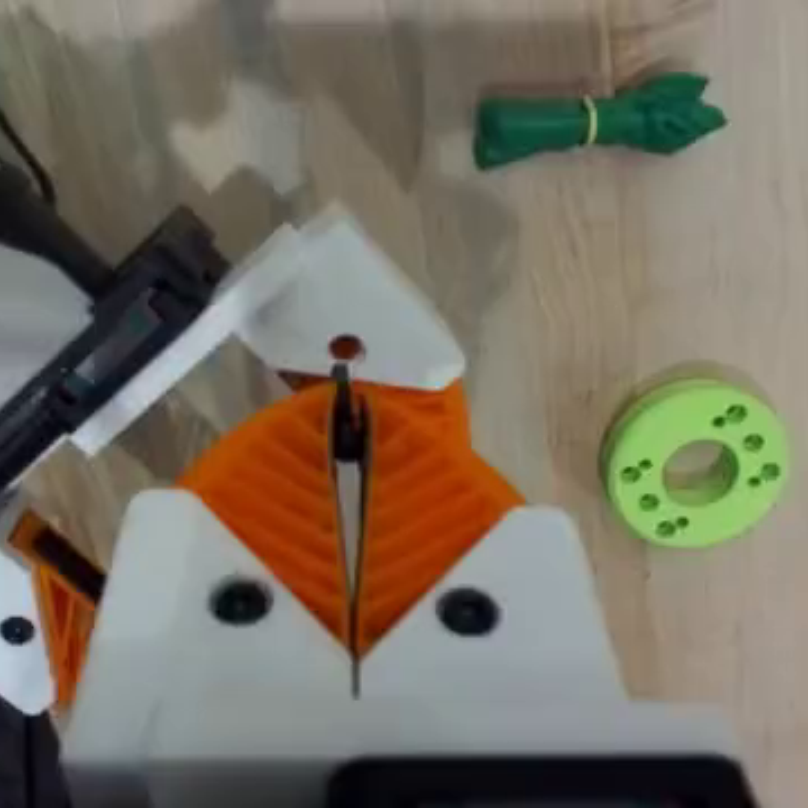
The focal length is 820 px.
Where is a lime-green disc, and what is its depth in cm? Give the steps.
Pixel: (694, 508)
Opposite edges: (602, 463), (786, 463)
Size in pixels = 786 - 602 = 184 px
Real size ~ 9.0 cm
Distance = focal length * real size / size in pixels = 820 * 9.0 / 184 = 40.1 cm
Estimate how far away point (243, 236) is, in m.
0.382
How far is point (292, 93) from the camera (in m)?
0.359
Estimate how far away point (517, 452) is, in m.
0.424
